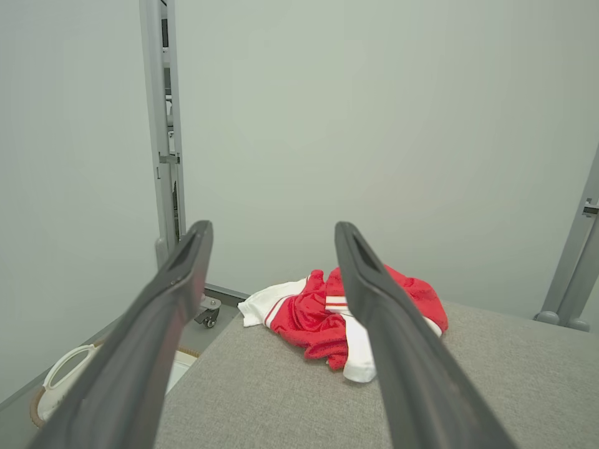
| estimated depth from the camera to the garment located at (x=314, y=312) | 39 centimetres. |
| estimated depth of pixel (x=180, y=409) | 29 centimetres. |
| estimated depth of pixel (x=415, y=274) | 78 centimetres. |
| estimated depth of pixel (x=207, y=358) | 35 centimetres. |
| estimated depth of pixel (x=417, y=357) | 6 centimetres. |
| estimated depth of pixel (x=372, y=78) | 67 centimetres. |
